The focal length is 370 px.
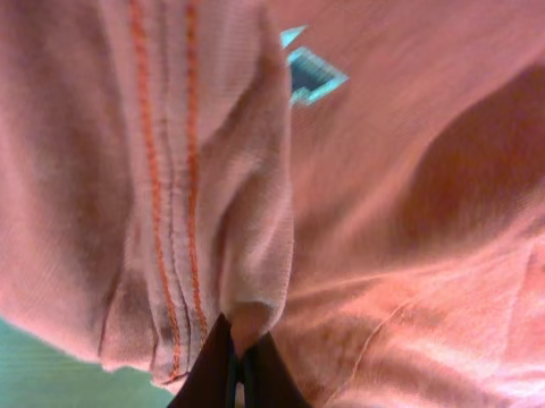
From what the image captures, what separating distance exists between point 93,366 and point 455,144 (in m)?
0.12

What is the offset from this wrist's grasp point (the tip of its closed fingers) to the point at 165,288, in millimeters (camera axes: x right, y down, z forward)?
(-20, -11, 2)

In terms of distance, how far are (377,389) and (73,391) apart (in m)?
0.10

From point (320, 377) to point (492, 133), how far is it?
9.2cm

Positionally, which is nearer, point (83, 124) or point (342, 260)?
point (83, 124)

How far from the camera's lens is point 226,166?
89mm

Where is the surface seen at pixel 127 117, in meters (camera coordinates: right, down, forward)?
(-0.032, -0.019, 0.080)

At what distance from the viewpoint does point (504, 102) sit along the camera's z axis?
0.10 m

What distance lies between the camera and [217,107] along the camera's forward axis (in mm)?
84

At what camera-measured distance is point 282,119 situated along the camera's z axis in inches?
3.43

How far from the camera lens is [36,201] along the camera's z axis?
0.08m

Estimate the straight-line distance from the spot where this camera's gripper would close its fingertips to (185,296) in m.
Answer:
0.02

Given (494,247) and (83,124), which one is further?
(494,247)

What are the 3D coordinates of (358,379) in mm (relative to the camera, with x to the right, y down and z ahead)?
(29, 61, 129)

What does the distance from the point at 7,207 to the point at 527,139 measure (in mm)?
136

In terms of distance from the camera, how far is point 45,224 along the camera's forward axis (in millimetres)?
85

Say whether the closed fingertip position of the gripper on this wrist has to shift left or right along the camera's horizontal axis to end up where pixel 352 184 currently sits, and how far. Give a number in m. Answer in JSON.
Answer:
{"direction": "right", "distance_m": 0.029}

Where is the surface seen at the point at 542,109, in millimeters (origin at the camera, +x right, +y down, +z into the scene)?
(72, -25, 104)

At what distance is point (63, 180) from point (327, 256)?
2.76 inches

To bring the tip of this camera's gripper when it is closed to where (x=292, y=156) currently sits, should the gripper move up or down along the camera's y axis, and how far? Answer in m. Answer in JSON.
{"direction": "up", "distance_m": 0.046}

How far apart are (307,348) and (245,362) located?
0.05 meters

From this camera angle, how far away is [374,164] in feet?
0.32

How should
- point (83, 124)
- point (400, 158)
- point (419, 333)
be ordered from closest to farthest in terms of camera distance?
point (83, 124)
point (400, 158)
point (419, 333)

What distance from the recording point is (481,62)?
95 millimetres

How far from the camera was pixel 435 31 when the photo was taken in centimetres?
8.7

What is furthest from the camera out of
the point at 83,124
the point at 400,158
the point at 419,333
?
the point at 419,333

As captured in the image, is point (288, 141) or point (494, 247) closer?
point (288, 141)
